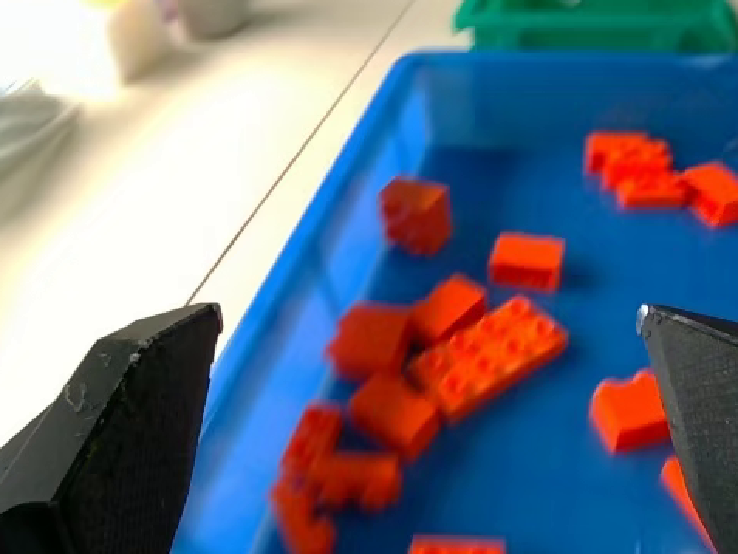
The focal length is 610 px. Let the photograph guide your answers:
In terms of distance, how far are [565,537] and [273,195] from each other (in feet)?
0.793

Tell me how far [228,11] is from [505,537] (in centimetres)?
50.8

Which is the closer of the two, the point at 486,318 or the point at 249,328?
the point at 249,328

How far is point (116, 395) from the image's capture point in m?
0.065

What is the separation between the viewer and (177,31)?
0.560 metres

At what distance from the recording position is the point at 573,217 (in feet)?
0.998

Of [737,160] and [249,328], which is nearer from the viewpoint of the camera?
[249,328]

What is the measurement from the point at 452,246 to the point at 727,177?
0.448 ft

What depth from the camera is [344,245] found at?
10.35 inches

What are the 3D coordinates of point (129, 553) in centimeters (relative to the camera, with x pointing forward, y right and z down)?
(6.6, -2.6, 3.0)

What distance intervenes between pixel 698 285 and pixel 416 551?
16.9 centimetres

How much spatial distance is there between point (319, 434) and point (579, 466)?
0.302ft

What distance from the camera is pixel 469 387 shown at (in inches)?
8.98

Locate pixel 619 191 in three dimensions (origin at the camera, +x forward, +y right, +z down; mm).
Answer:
(306, 127, -43)

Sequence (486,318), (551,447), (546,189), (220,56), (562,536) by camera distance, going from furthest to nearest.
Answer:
(220,56)
(546,189)
(486,318)
(551,447)
(562,536)

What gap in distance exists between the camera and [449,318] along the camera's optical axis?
25.0 cm

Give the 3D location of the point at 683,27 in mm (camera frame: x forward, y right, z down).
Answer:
(305, 160, -127)

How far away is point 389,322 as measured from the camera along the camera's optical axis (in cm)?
25.1

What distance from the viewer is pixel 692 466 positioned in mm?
83

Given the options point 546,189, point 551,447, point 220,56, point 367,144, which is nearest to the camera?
point 551,447

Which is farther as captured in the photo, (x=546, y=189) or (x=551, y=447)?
(x=546, y=189)

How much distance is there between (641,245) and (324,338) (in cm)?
15.6

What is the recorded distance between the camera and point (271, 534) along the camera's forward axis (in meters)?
0.206
